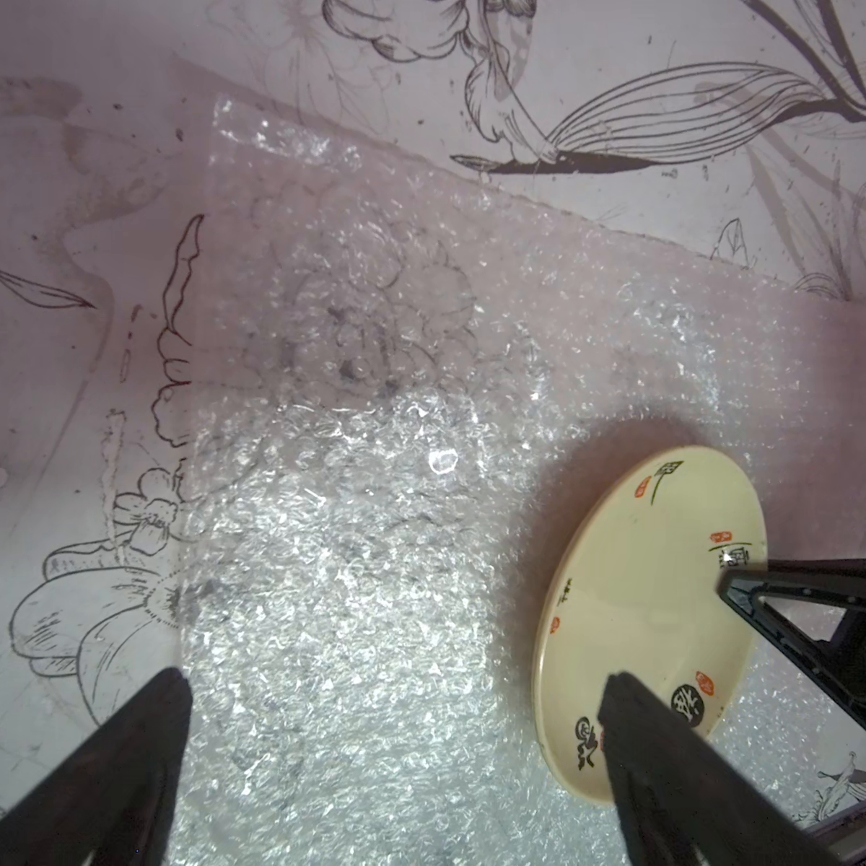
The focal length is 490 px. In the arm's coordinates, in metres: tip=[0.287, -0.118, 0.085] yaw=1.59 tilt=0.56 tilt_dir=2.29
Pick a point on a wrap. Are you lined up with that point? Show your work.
Wrap: at (368, 525)
Where the gripper would land: (308, 560)
Offset right in the picture ≈ 0.021 m
Offset up in the picture ≈ 0.009 m
Picture right, in the arm's axes = (cos(yaw), sin(yaw)) = (cos(1.59), sin(1.59)) = (-0.019, 1.000)
Picture up, in the arm's axes = (-sin(yaw), cos(yaw)) = (-1.000, -0.019)
Move = offset right * picture right + offset up * picture up = 0.021 * (-0.019, 1.000) + 0.009 * (-1.000, -0.019) = (-0.009, 0.021) m
New position = tip + move = (0.287, -0.118) + (-0.009, 0.021) = (0.278, -0.097) m
Length of the move = sqrt((-0.009)^2 + 0.021^2) = 0.023 m
Lined up (within 0.02 m)? 0.023 >= 0.02, so no
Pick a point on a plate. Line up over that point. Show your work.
Plate: at (645, 600)
Where the gripper would land: (308, 560)
Offset right in the picture ≈ 0.160 m
Offset up in the picture ≈ -0.045 m
Picture right, in the arm's axes = (cos(yaw), sin(yaw)) = (cos(1.59), sin(1.59)) = (-0.019, 1.000)
Picture up, in the arm's axes = (-sin(yaw), cos(yaw)) = (-1.000, -0.019)
Move = offset right * picture right + offset up * picture up = 0.160 * (-0.019, 1.000) + (-0.045) * (-1.000, -0.019) = (0.042, 0.161) m
New position = tip + move = (0.287, -0.118) + (0.042, 0.161) = (0.329, 0.043) m
Length of the move = sqrt(0.042^2 + 0.161^2) = 0.166 m
Lined up before moving (within 0.02 m)? 0.166 >= 0.02, so no
